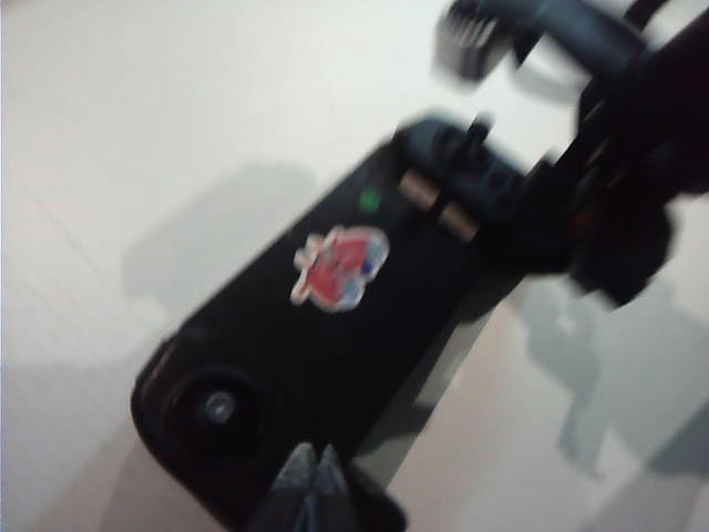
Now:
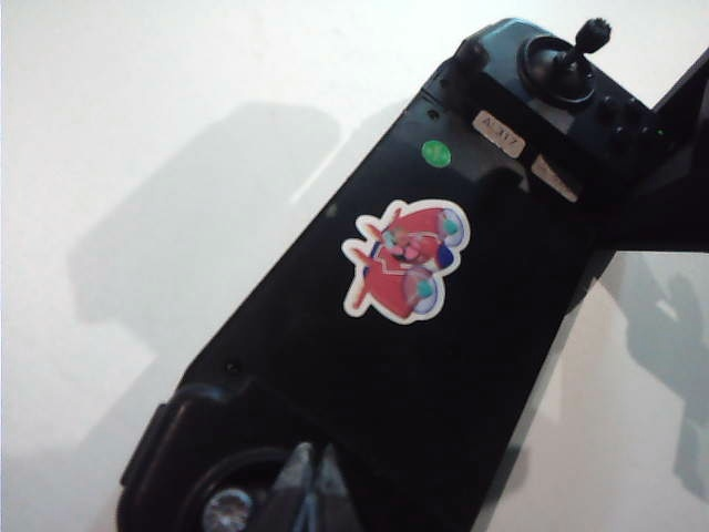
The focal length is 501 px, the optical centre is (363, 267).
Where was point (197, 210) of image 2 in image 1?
[207, 230]
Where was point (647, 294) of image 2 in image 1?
[550, 311]
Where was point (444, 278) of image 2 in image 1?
[364, 283]
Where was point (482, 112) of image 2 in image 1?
[407, 173]
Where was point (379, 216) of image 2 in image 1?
[325, 238]
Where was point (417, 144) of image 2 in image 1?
[356, 196]
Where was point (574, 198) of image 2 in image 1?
[474, 234]
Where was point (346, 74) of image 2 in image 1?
[322, 141]
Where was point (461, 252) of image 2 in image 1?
[379, 265]
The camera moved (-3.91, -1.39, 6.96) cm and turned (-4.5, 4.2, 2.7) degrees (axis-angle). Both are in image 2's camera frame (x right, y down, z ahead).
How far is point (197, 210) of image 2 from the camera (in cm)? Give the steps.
In image 1: (207, 230)
Lens distortion: small
With the camera's turn undone = (207, 230) rotated by (4.5, -4.2, -2.7) degrees = (162, 197)
Disparity in x = 162 - 197 = -35 px
Pixels from centre = 162 - 363 = -201 px
Depth = (focal length * move right - pixels from centre * move ahead) / disparity = (501 * (-3.91) - (-201) * 6.96) / (-35) = (-1958.91 - (-1398.96)) / (-35) = -559.95 / (-35) = 16.0 cm
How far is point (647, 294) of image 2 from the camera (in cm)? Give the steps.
In image 1: (550, 311)
Lens distortion: small
With the camera's turn undone = (550, 311) rotated by (4.5, -4.2, -2.7) degrees = (510, 263)
Disparity in x = 510 - 647 = -137 px
Pixels from centre = 510 - 363 = 147 px
Depth = (focal length * move right - pixels from centre * move ahead) / disparity = (501 * (-3.91) - 147 * 6.96) / (-137) = (-1958.91 - 1023.12) / (-137) = -2982.03 / (-137) = 21.8 cm
